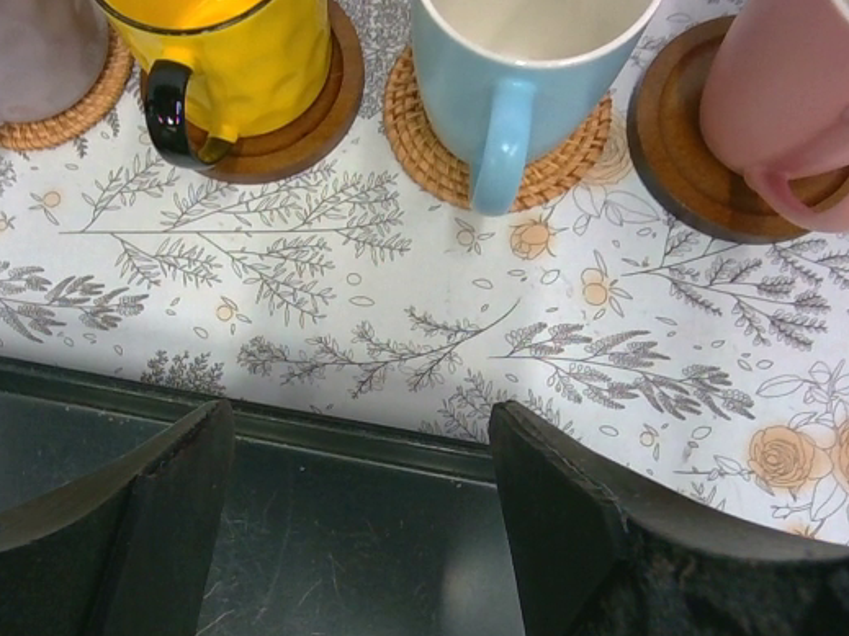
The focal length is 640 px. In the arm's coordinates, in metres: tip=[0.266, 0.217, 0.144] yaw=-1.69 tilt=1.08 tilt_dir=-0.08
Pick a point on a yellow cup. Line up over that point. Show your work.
Yellow cup: at (229, 61)
Where the gripper would land: (385, 440)
Gap right in the picture ≈ -0.054 m
Gap up in the picture ≈ 0.137 m
Picture right, in the arm's axes = (cos(yaw), sin(yaw)) = (cos(-1.69), sin(-1.69)) = (-0.119, -0.993)
Picture up, in the arm's axes = (-sin(yaw), cos(yaw)) = (0.993, -0.119)
Move = gap right · picture right + gap up · picture up = -0.054 · (-0.119, -0.993) + 0.137 · (0.993, -0.119) = (0.142, 0.037) m
Goal = tip + move = (0.266, 0.217) + (0.142, 0.037) = (0.408, 0.254) m
Distance to move = √(0.142² + 0.037²) = 0.147 m
Lined up before the move (within 0.02 m)? 0.147 ≥ 0.02, so no
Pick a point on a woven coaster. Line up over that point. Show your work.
Woven coaster: at (426, 159)
Where the gripper would land: (385, 440)
Gap right in the picture ≈ 0.019 m
Gap up in the picture ≈ 0.130 m
Picture right, in the arm's axes = (cos(yaw), sin(yaw)) = (cos(-1.69), sin(-1.69)) = (-0.119, -0.993)
Picture up, in the arm's axes = (-sin(yaw), cos(yaw)) = (0.993, -0.119)
Move = gap right · picture right + gap up · picture up = 0.019 · (-0.119, -0.993) + 0.130 · (0.993, -0.119) = (0.127, -0.034) m
Goal = tip + move = (0.266, 0.217) + (0.127, -0.034) = (0.393, 0.183) m
Distance to move = √(0.127² + (-0.034)²) = 0.131 m
Lined up before the move (within 0.02 m)? 0.131 ≥ 0.02, so no
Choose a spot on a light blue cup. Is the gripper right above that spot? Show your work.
Light blue cup: at (527, 23)
Where the gripper would land: (385, 440)
Gap right in the picture ≈ 0.064 m
Gap up in the picture ≈ 0.176 m
Picture right, in the arm's axes = (cos(yaw), sin(yaw)) = (cos(-1.69), sin(-1.69)) = (-0.119, -0.993)
Picture up, in the arm's axes = (-sin(yaw), cos(yaw)) = (0.993, -0.119)
Move = gap right · picture right + gap up · picture up = 0.064 · (-0.119, -0.993) + 0.176 · (0.993, -0.119) = (0.167, -0.084) m
Goal = tip + move = (0.266, 0.217) + (0.167, -0.084) = (0.433, 0.133) m
Distance to move = √(0.167² + (-0.084)²) = 0.187 m
Lined up (within 0.02 m)? 0.187 ≥ 0.02, so no
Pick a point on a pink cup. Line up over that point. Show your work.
Pink cup: at (792, 94)
Where the gripper would land: (385, 440)
Gap right in the picture ≈ 0.145 m
Gap up in the picture ≈ 0.116 m
Picture right, in the arm's axes = (cos(yaw), sin(yaw)) = (cos(-1.69), sin(-1.69)) = (-0.119, -0.993)
Picture up, in the arm's axes = (-sin(yaw), cos(yaw)) = (0.993, -0.119)
Move = gap right · picture right + gap up · picture up = 0.145 · (-0.119, -0.993) + 0.116 · (0.993, -0.119) = (0.098, -0.158) m
Goal = tip + move = (0.266, 0.217) + (0.098, -0.158) = (0.364, 0.059) m
Distance to move = √(0.098² + (-0.158)²) = 0.186 m
Lined up before the move (within 0.02 m)? 0.186 ≥ 0.02, so no
